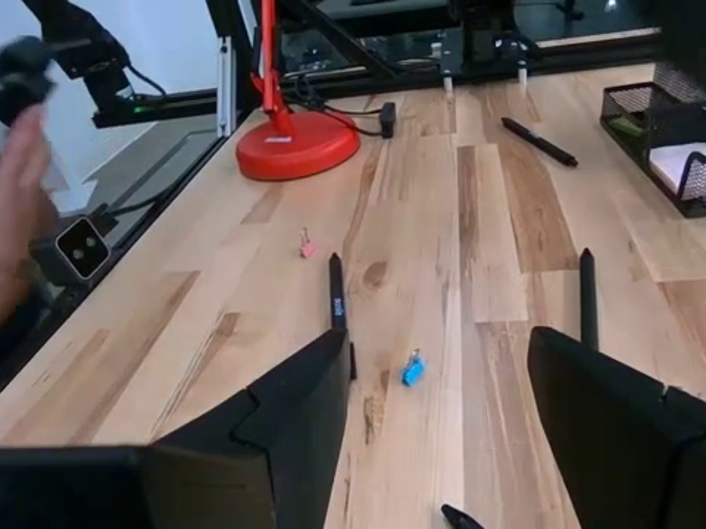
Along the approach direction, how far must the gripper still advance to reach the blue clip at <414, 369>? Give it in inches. 6.0 inches
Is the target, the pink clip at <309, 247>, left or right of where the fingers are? Left
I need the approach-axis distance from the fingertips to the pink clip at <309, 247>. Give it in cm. 29.9 centimeters
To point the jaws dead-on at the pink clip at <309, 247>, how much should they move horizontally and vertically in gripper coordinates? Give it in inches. Left 3.7 inches / down 3.0 inches
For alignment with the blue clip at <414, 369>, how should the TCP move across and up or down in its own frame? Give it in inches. Left 0.2 inches / down 4.2 inches
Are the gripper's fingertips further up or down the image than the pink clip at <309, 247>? Down
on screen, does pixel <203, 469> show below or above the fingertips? Below
